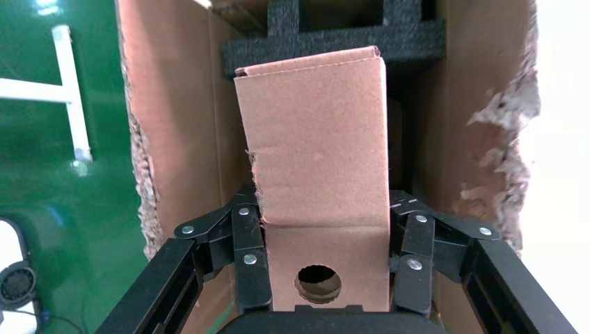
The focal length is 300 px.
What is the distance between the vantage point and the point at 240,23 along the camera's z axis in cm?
40.4

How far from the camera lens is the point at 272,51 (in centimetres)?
38.2

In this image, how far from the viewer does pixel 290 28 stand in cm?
37.5

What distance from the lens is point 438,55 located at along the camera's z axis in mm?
335

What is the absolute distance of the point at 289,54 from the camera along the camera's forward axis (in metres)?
0.379

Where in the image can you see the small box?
(316, 160)

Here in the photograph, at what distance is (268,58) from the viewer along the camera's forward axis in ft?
1.260
